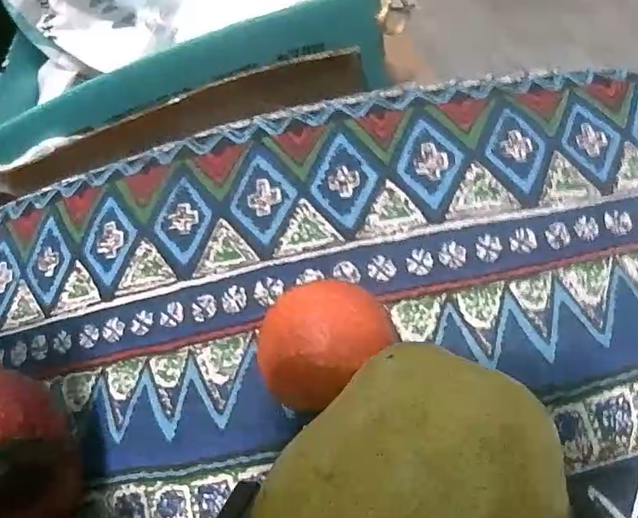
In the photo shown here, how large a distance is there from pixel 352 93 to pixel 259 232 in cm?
26.7

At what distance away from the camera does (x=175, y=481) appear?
176 mm

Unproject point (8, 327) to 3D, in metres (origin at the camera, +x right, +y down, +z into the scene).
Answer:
(-0.154, 0.025, 0.226)

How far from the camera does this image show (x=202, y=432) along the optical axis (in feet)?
0.604

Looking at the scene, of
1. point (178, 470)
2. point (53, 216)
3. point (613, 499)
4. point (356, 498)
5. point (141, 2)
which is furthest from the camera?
point (141, 2)

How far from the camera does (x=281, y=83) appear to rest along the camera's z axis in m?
0.420

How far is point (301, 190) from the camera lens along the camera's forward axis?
220 millimetres

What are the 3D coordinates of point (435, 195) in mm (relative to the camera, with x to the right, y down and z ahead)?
(46, -27, 209)

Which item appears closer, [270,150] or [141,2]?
[270,150]

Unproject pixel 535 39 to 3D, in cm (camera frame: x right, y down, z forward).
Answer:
(40.6, -46.0, 92.9)

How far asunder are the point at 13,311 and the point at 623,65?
104.1 centimetres

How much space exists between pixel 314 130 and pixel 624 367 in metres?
0.159

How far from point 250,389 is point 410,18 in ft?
3.397

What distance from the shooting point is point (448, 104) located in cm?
22.3

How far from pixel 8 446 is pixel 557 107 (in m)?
0.251

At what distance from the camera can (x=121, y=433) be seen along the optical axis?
0.621 ft

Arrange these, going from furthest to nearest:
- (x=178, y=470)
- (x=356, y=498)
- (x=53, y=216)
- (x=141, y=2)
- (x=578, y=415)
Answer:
(x=141, y=2) → (x=53, y=216) → (x=178, y=470) → (x=578, y=415) → (x=356, y=498)

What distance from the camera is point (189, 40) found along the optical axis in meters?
0.369

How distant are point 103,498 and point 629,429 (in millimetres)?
196

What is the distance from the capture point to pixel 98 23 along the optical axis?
42.6cm

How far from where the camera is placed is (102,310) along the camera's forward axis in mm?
218

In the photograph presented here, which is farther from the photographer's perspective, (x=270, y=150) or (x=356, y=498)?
(x=270, y=150)
